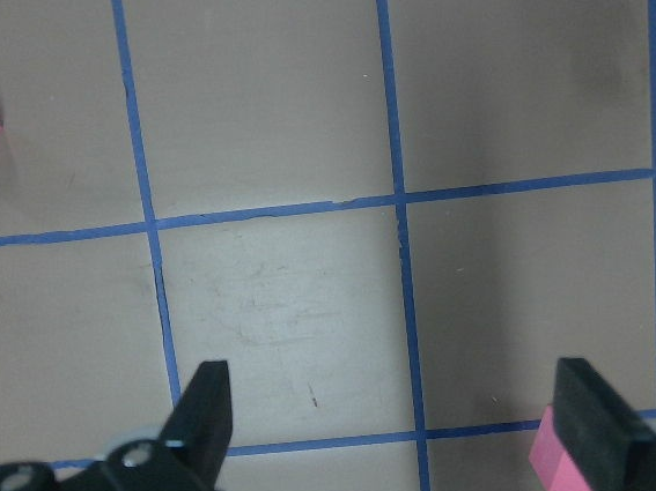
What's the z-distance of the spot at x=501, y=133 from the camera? 493 millimeters
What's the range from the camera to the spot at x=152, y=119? 513 millimeters
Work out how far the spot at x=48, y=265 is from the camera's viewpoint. 541 millimeters
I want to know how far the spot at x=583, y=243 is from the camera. 503 millimeters
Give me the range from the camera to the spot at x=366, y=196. 511 millimeters
